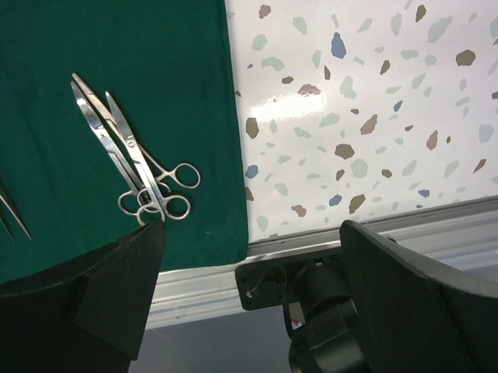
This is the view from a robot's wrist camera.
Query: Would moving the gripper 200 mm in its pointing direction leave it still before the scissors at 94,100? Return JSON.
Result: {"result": false}
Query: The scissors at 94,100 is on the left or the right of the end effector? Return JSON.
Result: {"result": "left"}
